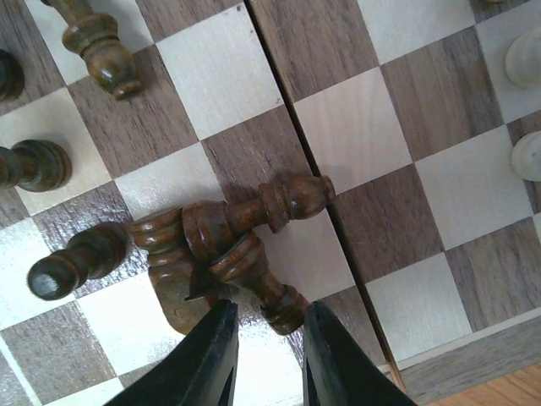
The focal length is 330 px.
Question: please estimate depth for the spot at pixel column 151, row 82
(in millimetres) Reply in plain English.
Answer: Maybe 97 millimeters.

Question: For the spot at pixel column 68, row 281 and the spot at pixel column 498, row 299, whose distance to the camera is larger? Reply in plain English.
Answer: My answer is the spot at pixel column 498, row 299.

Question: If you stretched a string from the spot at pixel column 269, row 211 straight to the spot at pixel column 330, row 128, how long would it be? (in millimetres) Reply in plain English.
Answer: I'd say 32 millimeters.

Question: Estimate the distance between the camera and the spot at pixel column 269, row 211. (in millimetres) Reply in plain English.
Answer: 90 millimeters.

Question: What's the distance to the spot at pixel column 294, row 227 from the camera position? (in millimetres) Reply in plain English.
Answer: I'd estimate 104 millimeters.

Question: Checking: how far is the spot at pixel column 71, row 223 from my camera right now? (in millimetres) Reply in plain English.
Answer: Maybe 105 millimeters.

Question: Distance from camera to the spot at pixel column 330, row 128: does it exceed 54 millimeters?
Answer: Yes.

